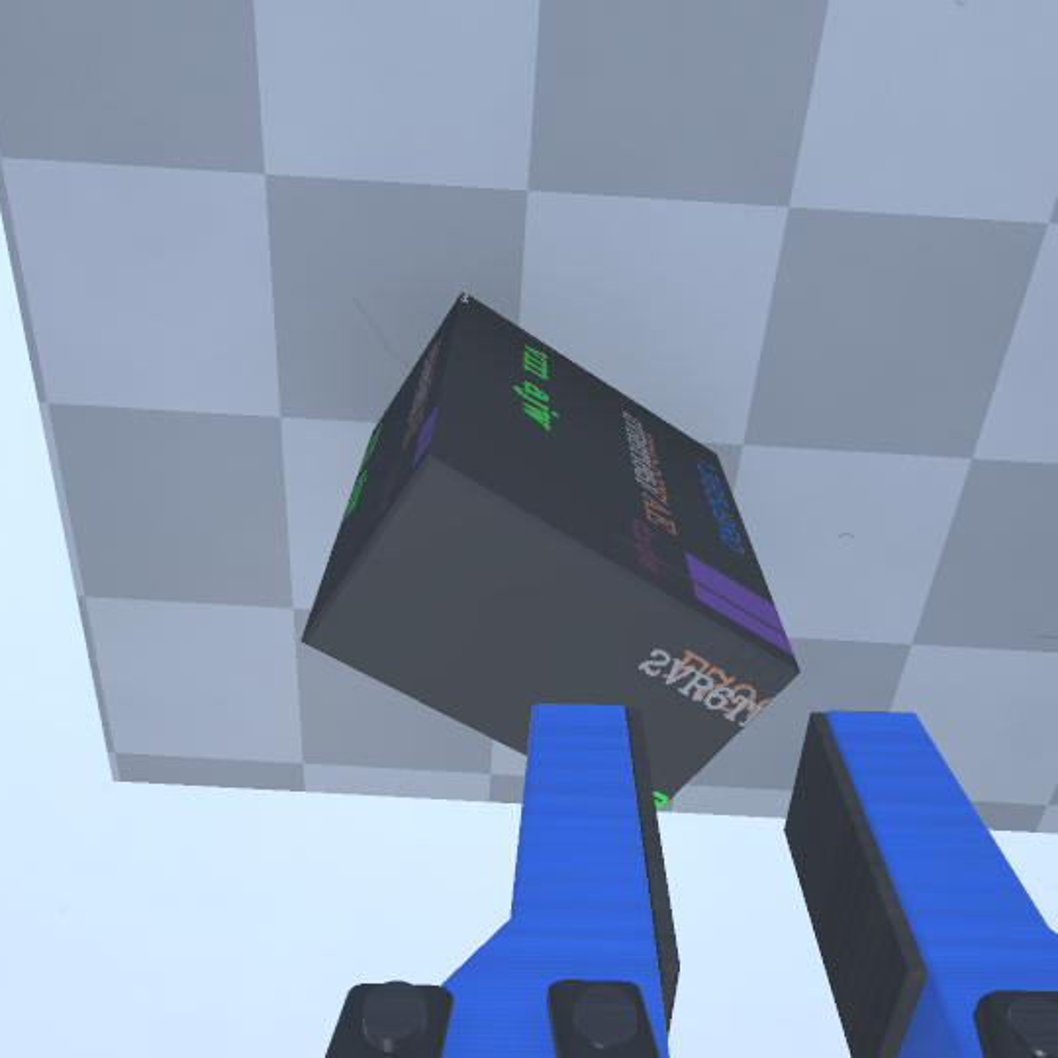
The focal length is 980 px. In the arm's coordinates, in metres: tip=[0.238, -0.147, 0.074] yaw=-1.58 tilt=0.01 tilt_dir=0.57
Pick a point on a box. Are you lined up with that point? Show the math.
Box: at (549, 555)
Spot straight below the gripper: (627, 391)
Gap right in the image ≈ -0.018 m
Gap up in the image ≈ 0.006 m, after correcting for the viewing angle (in raw pixels, the point is below the landing spot)
Image right, in the arm's axes = (cos(yaw), sin(yaw)) = (cos(-1.58), sin(-1.58)) = (-0.009, -1.000)
Image up, in the arm's axes = (-sin(yaw), cos(yaw)) = (1.000, -0.009)
Move = gap right * image right + gap up * image up = -0.018 * (-0.009, -1.000) + 0.006 * (1.000, -0.009) = (0.006, 0.018) m
New position = tip + move = (0.238, -0.147) + (0.006, 0.018) = (0.244, -0.129) m
Distance to move = sqrt(0.006^2 + 0.018^2) = 0.019 m
Lined up (within 0.02 m)? 0.019 < 0.02, so yes
